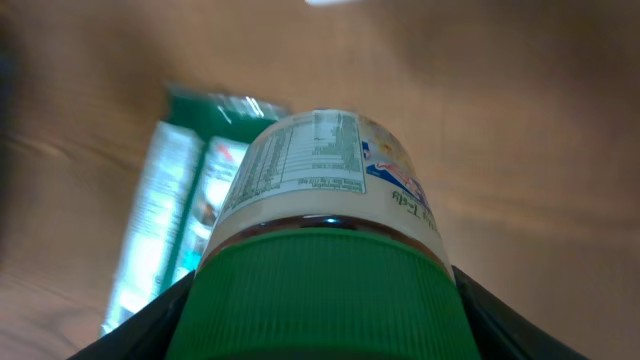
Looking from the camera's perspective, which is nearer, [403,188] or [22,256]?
[403,188]

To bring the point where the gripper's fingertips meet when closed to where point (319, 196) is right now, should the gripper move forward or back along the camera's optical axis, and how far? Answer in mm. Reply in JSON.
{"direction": "back", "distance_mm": 22}

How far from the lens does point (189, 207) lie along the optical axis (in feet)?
1.08

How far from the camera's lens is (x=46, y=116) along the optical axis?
400mm

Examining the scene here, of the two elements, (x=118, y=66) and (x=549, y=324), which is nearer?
(x=549, y=324)

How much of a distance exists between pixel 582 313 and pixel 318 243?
34.7 cm

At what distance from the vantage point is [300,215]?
69 millimetres

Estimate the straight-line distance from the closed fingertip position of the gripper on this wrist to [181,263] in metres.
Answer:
0.27

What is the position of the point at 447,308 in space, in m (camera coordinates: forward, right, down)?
(0.064, 0.026, 0.026)

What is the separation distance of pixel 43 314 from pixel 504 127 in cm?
58.8

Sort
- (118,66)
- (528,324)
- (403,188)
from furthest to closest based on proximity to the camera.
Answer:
1. (118,66)
2. (403,188)
3. (528,324)

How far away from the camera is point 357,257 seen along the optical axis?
61 millimetres

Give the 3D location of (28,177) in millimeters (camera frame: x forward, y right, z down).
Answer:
(411, -370, -1)

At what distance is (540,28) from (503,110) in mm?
76

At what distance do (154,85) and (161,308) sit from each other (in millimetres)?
357

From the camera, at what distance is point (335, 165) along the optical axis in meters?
0.08

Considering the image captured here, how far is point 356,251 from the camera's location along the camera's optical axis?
62mm

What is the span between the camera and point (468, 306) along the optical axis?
6.9cm

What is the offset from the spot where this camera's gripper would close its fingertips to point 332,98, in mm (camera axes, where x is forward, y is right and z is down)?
(229, 16, -115)

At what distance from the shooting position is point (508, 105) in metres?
0.29

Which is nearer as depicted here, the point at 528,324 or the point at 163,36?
the point at 528,324

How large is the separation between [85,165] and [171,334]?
417mm

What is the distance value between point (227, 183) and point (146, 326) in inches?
10.56

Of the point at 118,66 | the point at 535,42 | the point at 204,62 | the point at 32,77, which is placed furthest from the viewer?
the point at 32,77

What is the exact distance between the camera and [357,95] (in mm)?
319

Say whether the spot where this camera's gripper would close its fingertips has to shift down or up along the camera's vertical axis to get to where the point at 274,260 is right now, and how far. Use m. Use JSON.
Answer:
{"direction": "up", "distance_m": 0.019}

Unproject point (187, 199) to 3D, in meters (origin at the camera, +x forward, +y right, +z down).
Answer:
(0.331, -0.133, 0.022)
